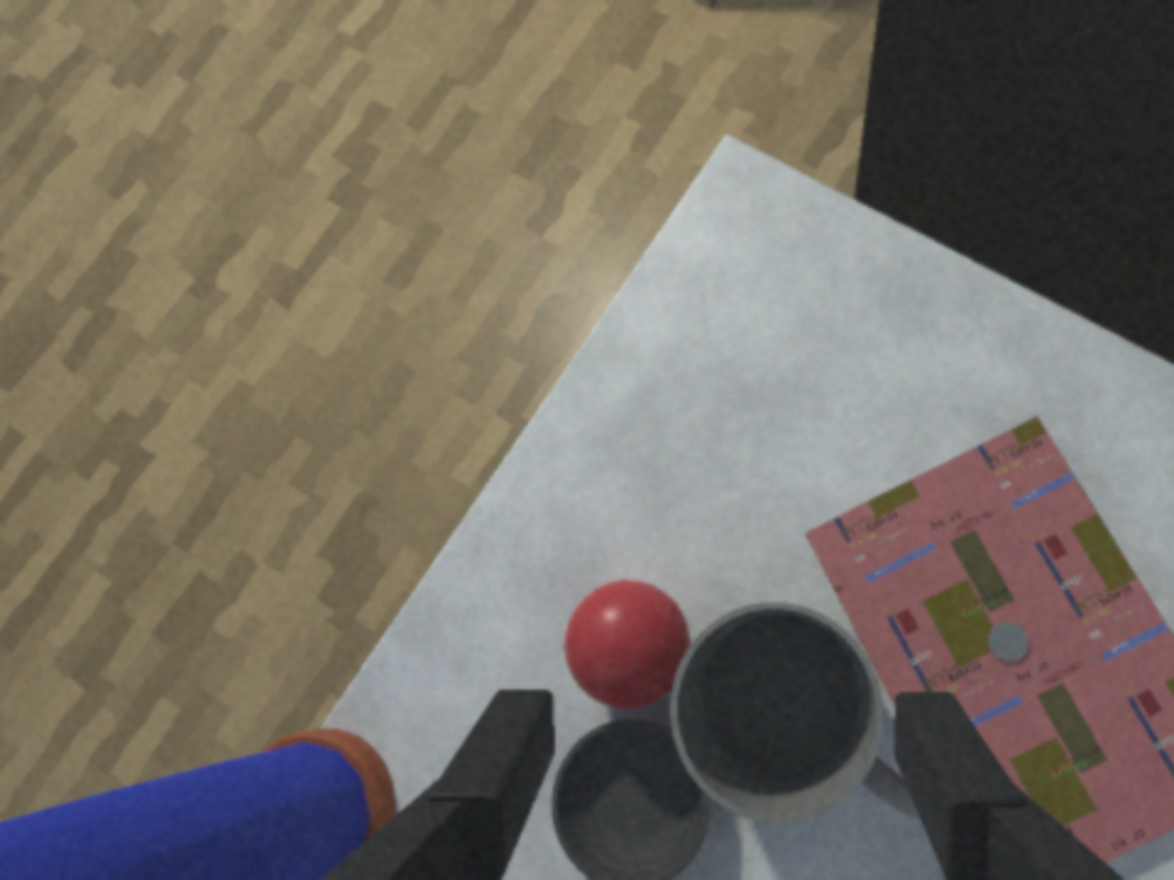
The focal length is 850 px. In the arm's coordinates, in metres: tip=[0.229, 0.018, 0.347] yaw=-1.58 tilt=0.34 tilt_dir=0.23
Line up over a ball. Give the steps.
Ball: at (627, 644)
Going straight down, the gripper lands at: (774, 661)
Offset right in the image ≈ -0.071 m
Offset up in the image ≈ 0.010 m
Image right, in the arm's axes = (cos(yaw), sin(yaw)) = (cos(-1.58), sin(-1.58)) = (-0.009, -1.000)
Image up, in the arm's axes = (-sin(yaw), cos(yaw)) = (1.000, -0.009)
Move = offset right × image right + offset up × image up = -0.071 × (-0.009, -1.000) + 0.010 × (1.000, -0.009) = (0.011, 0.071) m
Goal = tip + move = (0.229, 0.018) + (0.011, 0.071) = (0.240, 0.089) m
Length of the move = √(0.011² + 0.071²) = 0.072 m
Lined up before moving (within 0.02 m)? 0.072 ≥ 0.02, so no
